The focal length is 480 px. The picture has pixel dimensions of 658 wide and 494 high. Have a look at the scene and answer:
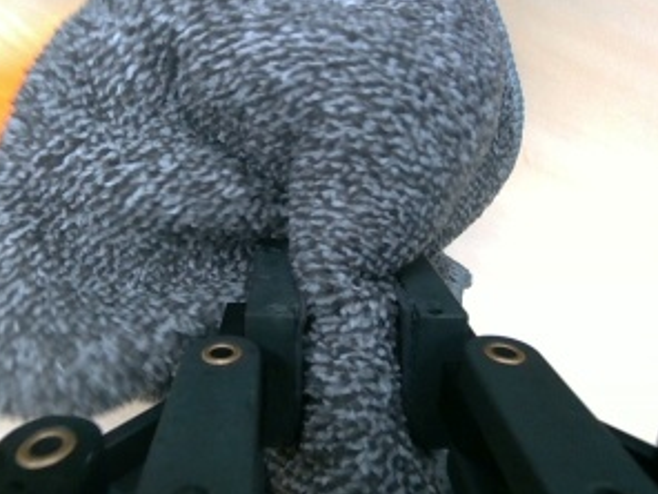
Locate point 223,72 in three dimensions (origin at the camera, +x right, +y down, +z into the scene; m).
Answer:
(-0.018, -0.029, 0.079)

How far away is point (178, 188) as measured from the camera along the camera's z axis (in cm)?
8.3

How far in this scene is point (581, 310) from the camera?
0.234 metres

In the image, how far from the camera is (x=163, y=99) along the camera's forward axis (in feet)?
0.276

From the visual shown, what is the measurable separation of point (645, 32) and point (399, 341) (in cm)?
34.5

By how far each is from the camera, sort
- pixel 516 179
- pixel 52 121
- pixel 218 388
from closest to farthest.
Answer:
pixel 218 388 < pixel 52 121 < pixel 516 179

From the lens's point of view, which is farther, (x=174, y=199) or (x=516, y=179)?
(x=516, y=179)

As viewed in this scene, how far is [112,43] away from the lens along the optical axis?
82 mm

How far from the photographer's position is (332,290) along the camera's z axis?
0.262 feet

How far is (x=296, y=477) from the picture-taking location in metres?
0.076

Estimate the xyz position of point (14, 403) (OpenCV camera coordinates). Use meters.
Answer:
(-0.057, 0.029, 0.083)

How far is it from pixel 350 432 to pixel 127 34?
7.7cm

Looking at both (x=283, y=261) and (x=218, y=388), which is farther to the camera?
(x=283, y=261)

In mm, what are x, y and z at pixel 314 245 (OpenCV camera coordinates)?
(-3, 0, 82)

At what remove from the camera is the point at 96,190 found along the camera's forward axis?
8.2 centimetres

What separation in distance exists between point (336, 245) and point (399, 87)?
2.8 cm

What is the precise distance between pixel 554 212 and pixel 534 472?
230 millimetres

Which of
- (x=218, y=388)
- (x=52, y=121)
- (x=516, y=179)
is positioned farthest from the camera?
(x=516, y=179)

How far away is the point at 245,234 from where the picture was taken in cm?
9.0

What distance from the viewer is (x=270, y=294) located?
7.7 centimetres

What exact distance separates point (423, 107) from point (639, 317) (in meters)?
0.210

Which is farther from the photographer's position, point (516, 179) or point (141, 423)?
point (516, 179)

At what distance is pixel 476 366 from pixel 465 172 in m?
0.035
